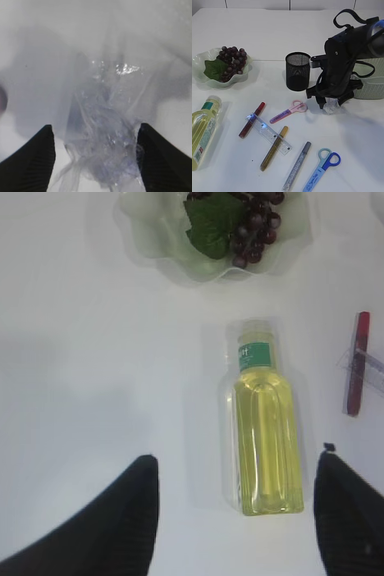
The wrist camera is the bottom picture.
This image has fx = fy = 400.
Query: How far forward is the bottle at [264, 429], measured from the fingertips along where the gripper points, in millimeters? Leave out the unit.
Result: 260
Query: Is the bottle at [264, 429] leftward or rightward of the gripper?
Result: right
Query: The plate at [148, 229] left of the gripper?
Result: Yep
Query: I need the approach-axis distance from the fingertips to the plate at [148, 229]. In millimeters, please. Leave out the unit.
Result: 419
